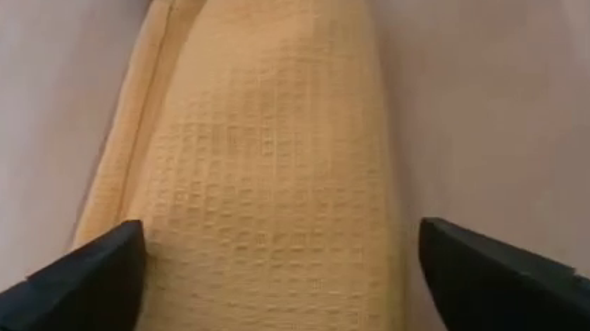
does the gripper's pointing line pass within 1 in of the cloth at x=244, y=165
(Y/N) Y
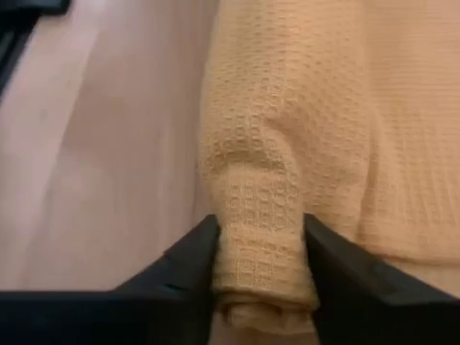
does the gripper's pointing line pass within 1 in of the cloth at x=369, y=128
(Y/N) N
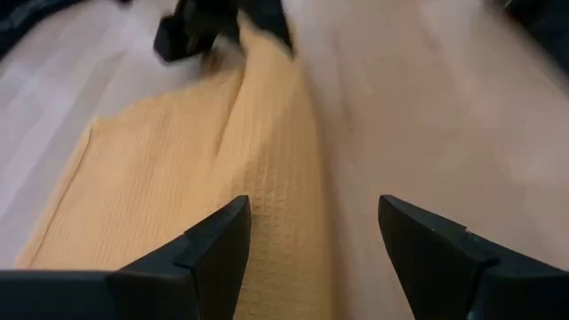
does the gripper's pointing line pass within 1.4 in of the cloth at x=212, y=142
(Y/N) N
